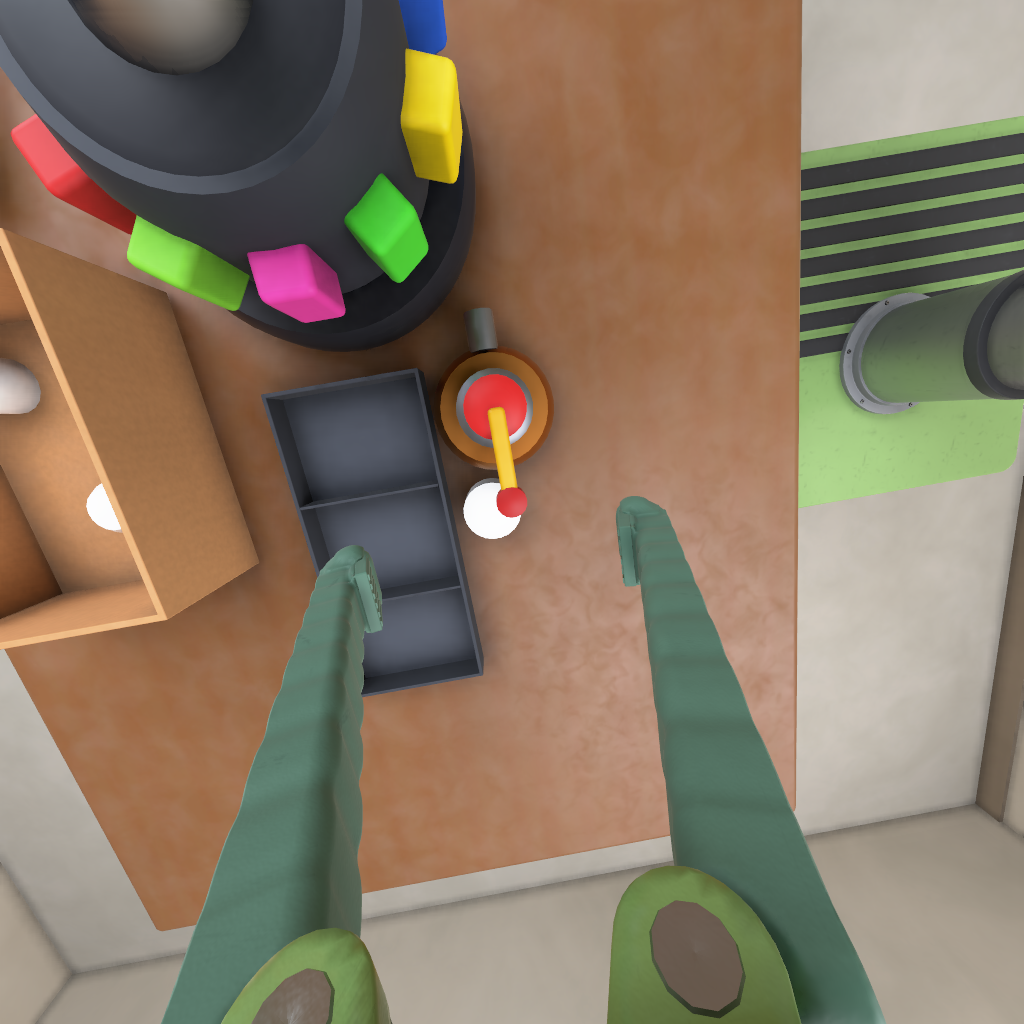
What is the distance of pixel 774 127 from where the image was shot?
36.9 centimetres

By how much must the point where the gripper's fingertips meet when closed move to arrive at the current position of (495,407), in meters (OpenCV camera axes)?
(-0.005, -0.108, 0.079)

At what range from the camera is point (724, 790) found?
0.063 metres

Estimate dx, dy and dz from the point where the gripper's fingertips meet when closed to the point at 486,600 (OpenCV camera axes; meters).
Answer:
(-0.022, 0.082, 0.233)

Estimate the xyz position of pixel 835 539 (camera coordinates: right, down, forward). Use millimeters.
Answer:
(1102, 94, 1328)

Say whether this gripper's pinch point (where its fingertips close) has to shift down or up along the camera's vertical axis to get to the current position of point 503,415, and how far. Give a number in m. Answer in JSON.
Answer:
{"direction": "up", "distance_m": 0.101}

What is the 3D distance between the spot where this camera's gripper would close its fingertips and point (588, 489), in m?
0.235

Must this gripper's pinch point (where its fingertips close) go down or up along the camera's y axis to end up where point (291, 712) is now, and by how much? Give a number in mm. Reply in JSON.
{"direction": "down", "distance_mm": 27}

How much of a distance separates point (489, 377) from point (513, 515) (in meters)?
0.113

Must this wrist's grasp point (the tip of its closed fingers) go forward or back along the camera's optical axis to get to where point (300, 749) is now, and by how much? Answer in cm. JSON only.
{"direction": "back", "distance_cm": 14.6}

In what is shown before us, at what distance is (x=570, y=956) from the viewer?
139.7 cm

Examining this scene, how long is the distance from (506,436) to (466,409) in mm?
39

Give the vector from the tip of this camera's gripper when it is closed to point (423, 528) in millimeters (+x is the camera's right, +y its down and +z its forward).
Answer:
(-91, -6, 205)

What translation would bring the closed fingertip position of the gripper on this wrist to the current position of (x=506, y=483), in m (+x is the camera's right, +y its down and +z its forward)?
(0.004, -0.048, 0.090)

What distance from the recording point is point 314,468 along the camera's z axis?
0.416 meters

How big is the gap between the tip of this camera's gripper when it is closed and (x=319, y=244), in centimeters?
23.0

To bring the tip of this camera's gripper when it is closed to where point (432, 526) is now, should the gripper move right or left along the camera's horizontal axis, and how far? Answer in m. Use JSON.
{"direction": "left", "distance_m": 0.081}

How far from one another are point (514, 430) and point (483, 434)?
2.6 centimetres

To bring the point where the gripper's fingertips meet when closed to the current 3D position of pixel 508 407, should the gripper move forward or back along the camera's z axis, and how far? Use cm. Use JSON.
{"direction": "forward", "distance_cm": 8.1}

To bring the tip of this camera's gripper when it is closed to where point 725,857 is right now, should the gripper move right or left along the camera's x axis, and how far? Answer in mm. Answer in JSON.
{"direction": "right", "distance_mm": 38}
